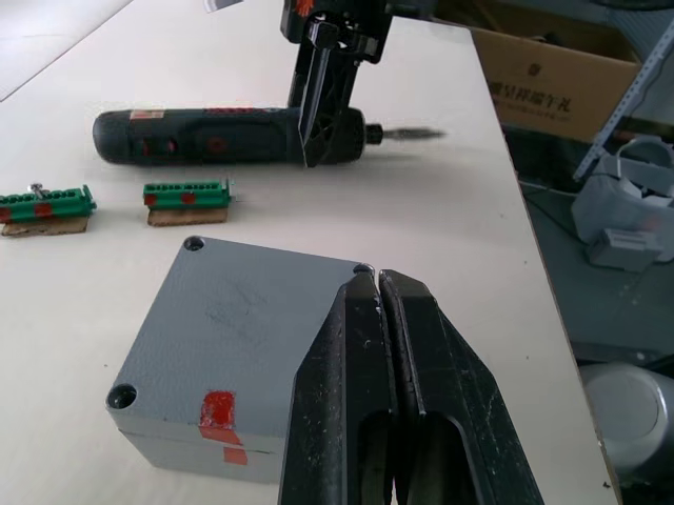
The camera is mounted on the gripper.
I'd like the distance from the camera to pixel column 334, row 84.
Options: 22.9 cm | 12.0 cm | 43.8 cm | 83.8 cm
22.9 cm
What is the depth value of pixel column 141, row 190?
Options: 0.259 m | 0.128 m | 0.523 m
0.259 m
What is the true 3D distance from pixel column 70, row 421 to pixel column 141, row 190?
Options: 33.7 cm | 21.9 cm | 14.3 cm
14.3 cm
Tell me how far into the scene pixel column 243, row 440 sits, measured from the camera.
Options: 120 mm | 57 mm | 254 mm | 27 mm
120 mm
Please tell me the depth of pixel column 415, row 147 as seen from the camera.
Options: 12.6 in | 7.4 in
12.6 in
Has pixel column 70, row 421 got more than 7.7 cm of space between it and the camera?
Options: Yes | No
Yes
